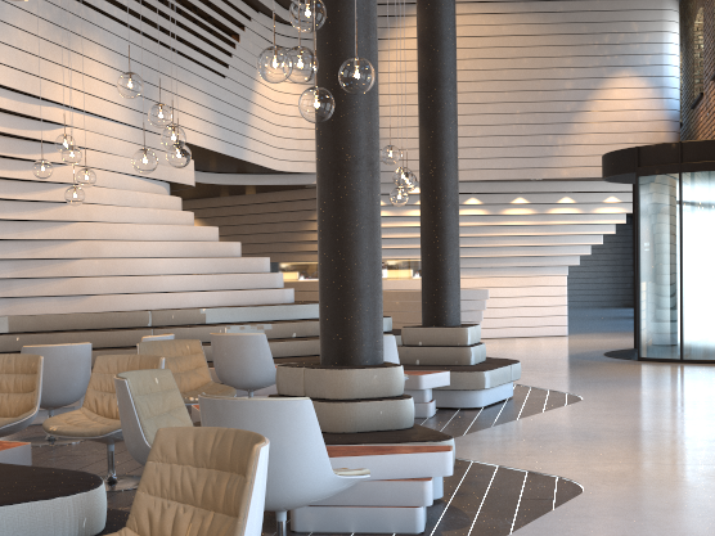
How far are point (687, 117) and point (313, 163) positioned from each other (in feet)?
22.6

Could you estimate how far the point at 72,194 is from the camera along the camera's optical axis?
9.33 meters

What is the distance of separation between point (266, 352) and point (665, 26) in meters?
12.1

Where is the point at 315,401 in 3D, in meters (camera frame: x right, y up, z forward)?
(-0.24, -0.75, 6.34)

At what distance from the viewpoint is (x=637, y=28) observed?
18.9 meters

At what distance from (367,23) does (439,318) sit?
4.73 metres

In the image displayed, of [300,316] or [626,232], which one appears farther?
[626,232]

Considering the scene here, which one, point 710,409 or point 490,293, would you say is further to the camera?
point 490,293

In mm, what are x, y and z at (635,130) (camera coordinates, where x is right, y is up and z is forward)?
(4539, 2236, 18945)

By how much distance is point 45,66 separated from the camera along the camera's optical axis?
33.7 feet

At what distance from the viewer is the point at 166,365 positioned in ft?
28.0

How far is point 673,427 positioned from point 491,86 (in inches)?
430

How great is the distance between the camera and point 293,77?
17.2ft

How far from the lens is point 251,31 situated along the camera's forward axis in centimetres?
1693

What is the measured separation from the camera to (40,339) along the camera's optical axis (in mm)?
10697

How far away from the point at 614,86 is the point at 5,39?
38.9ft

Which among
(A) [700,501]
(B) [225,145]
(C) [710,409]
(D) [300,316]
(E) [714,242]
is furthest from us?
(B) [225,145]

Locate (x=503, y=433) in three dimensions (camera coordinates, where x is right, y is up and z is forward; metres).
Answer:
(1.10, -1.25, 8.57)

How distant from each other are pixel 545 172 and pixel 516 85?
4.95 ft

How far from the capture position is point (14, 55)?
969 cm

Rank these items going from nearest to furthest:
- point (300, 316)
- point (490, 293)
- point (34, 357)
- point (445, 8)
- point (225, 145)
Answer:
point (34, 357) < point (445, 8) < point (300, 316) < point (225, 145) < point (490, 293)

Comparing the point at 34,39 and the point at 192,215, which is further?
the point at 192,215

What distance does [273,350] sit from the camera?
1160 centimetres
